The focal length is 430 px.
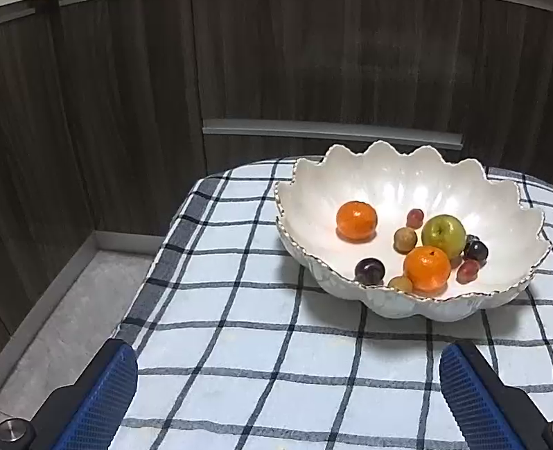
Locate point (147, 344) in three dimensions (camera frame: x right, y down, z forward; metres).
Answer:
(-0.111, 0.103, 0.346)

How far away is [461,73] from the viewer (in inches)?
30.70

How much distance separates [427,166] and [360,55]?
0.40 metres

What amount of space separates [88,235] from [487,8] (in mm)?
1175

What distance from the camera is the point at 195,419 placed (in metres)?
0.29

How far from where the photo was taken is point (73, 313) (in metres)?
1.04

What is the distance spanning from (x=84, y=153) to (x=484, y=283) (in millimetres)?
1009

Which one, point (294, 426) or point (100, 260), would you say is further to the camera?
point (100, 260)

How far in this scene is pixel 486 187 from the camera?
0.47 metres

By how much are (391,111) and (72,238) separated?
2.914 ft

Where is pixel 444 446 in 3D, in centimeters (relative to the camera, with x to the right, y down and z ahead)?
(11.9, 15.8, 25.7)

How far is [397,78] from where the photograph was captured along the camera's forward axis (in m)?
0.82

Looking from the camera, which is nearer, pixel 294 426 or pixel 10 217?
pixel 294 426

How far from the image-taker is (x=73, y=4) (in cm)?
81.6

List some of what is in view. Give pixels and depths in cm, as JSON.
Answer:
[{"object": "white scalloped bowl", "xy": [493, 200], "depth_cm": 45.6}, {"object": "checked tablecloth", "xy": [293, 414], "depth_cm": 29.1}, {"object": "green apple", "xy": [443, 232], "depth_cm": 40.2}]

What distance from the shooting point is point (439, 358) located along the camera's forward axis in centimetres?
33.0

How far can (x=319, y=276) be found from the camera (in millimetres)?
344

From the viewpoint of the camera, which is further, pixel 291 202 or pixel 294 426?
pixel 291 202
